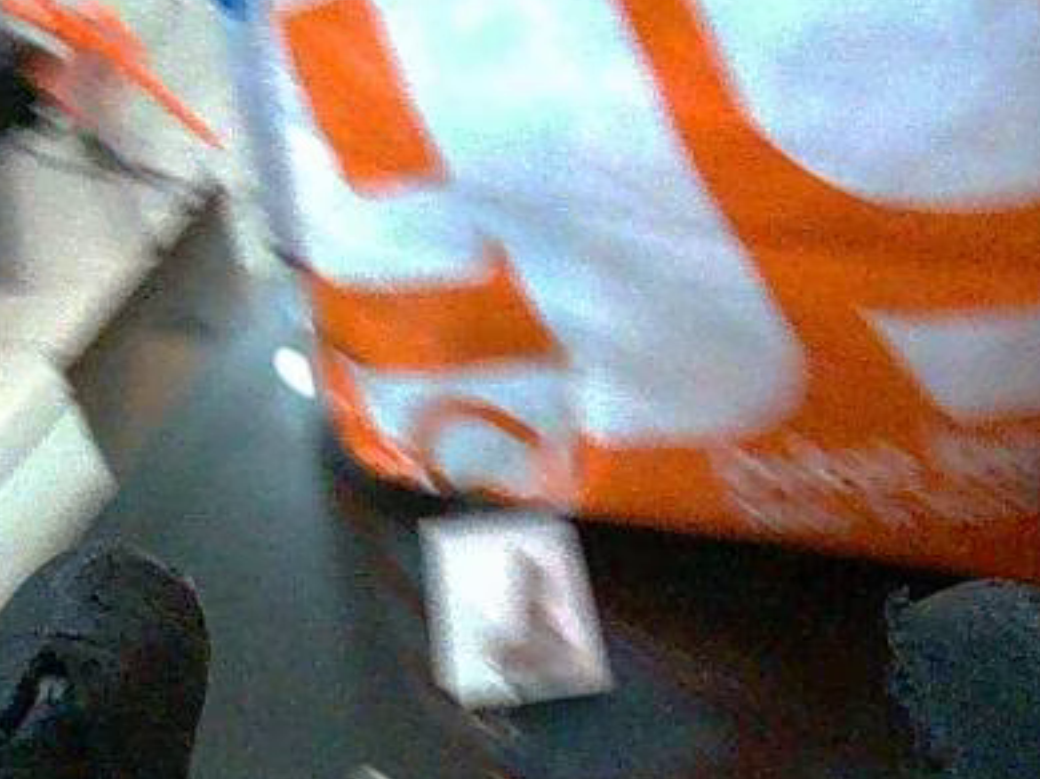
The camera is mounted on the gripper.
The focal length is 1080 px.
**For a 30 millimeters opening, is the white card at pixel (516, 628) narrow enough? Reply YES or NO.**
NO

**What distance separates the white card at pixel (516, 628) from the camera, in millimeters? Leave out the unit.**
368

